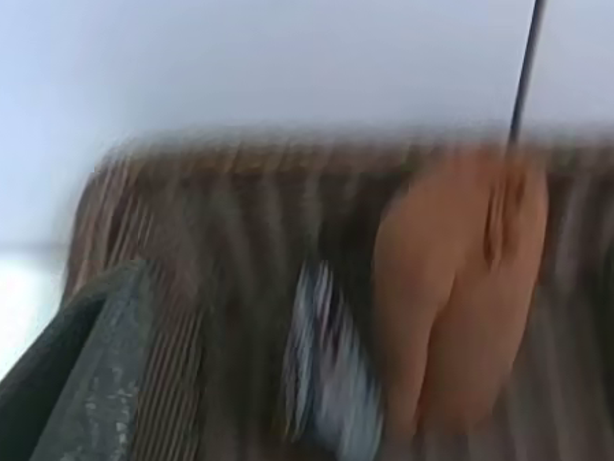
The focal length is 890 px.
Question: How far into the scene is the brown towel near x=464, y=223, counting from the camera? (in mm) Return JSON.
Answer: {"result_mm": 374}

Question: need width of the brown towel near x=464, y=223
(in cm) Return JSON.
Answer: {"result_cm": 7.0}

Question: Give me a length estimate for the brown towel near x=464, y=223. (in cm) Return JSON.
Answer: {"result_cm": 13.4}

